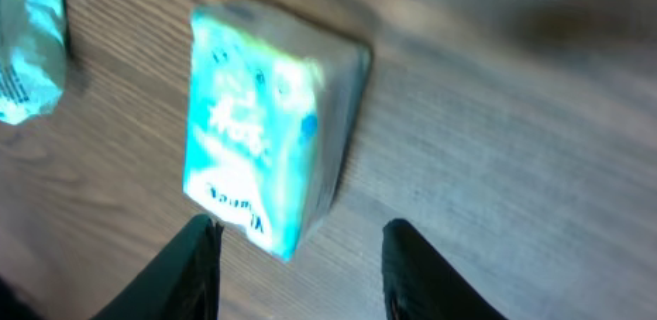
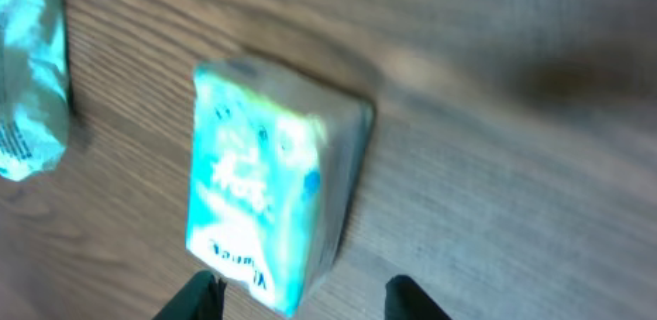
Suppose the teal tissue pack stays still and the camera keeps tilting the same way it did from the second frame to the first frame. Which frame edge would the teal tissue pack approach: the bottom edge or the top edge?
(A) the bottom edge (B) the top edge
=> (B) the top edge
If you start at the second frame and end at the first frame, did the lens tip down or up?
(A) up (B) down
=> (B) down
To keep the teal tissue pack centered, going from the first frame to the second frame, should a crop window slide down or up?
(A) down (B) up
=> (A) down
